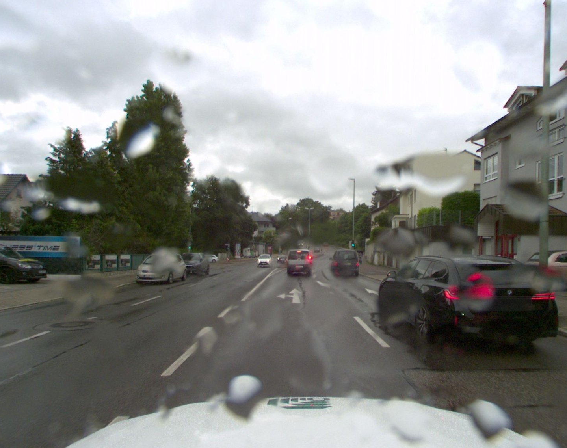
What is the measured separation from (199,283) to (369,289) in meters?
9.14

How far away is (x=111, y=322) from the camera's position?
864cm

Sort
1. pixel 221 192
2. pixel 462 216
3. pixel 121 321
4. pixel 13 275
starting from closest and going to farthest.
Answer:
pixel 121 321 → pixel 13 275 → pixel 462 216 → pixel 221 192

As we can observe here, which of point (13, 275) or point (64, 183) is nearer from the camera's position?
point (13, 275)

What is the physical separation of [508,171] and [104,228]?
966 inches

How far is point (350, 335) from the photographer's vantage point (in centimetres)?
702

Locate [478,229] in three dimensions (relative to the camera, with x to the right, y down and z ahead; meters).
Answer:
(10.99, 0.34, 21.32)

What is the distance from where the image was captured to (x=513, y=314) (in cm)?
520

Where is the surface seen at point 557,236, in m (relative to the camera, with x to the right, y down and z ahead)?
(13.71, 0.64, 18.76)

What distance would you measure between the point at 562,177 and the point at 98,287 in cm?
2313

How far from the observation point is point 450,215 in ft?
89.1

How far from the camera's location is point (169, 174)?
31.7 m

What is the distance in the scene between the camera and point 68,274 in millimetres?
19075

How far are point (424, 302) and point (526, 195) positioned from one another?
21078mm

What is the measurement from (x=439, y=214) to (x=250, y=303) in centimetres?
2189

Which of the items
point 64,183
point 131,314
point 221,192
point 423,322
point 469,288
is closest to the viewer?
point 469,288

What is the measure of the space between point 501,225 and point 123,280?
66.0 feet

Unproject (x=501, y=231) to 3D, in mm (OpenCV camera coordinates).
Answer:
(10967, 373, 18974)

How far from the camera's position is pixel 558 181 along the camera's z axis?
65.1ft

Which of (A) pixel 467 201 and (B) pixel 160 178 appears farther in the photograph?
(B) pixel 160 178

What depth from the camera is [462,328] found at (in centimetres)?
518

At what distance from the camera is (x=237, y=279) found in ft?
76.7

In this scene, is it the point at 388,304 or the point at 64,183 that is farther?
the point at 64,183
